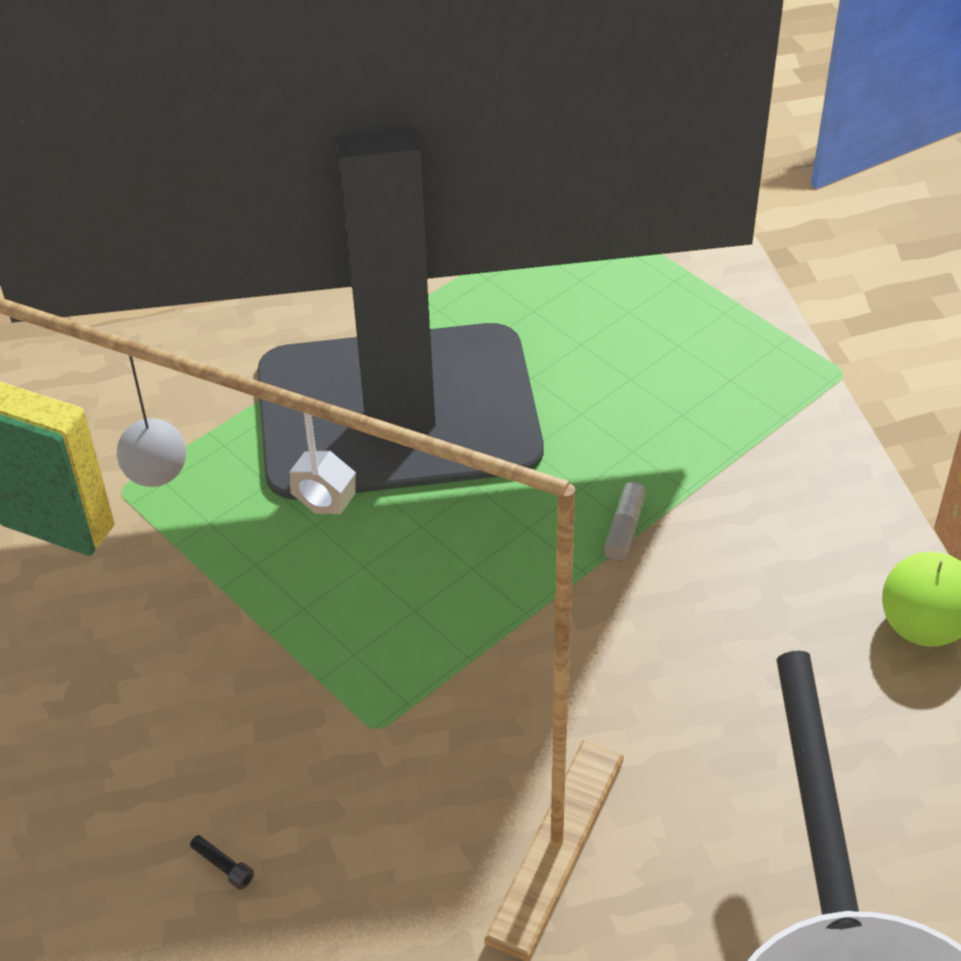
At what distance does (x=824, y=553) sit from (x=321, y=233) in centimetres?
44.1

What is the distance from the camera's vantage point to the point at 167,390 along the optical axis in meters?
1.411

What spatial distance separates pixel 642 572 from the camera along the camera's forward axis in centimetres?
127.2

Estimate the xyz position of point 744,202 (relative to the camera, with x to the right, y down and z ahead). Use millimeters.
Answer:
(196, -206, 1271)

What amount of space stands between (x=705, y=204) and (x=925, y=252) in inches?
57.23

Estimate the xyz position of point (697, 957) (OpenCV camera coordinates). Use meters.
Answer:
(0.135, 0.297, 1.065)

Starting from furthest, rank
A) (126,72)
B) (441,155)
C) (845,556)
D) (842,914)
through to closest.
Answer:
(845,556), (441,155), (126,72), (842,914)

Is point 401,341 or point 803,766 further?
point 401,341

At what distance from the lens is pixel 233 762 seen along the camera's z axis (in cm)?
116.7

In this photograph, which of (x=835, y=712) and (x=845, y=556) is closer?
(x=835, y=712)

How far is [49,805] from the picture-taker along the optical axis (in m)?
1.147

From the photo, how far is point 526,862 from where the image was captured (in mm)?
1098

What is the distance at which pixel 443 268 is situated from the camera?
127.8cm

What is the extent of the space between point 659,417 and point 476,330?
0.176 m

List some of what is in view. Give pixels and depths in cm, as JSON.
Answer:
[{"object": "sponge", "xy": [50, 472], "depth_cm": 100.5}, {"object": "battery", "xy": [625, 521], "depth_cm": 128.1}]

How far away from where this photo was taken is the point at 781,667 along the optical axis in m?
1.066

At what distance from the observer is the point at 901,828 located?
1.123 meters
